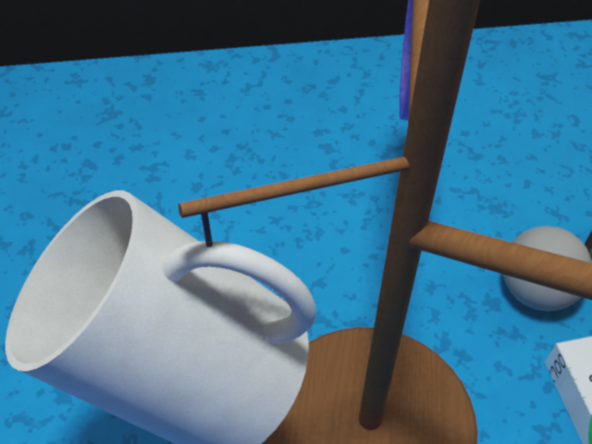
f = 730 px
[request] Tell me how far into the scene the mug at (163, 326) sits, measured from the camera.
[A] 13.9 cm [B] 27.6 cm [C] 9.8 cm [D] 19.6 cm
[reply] [B] 27.6 cm
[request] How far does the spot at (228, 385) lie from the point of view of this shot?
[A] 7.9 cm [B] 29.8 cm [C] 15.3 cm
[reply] [B] 29.8 cm
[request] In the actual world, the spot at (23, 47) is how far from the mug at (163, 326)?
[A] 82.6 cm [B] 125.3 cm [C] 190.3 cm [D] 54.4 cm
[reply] [A] 82.6 cm
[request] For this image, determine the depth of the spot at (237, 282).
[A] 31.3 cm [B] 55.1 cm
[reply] [A] 31.3 cm
